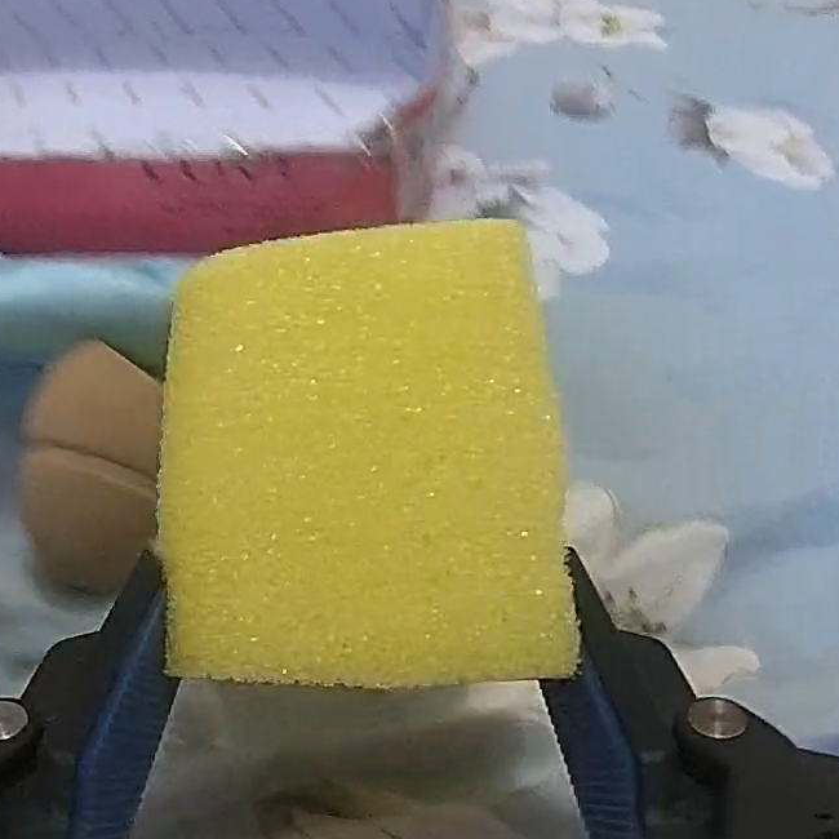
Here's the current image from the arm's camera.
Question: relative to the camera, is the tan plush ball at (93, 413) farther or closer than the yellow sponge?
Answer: farther

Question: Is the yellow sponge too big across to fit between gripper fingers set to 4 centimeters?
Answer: yes

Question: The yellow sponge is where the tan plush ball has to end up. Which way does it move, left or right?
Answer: right

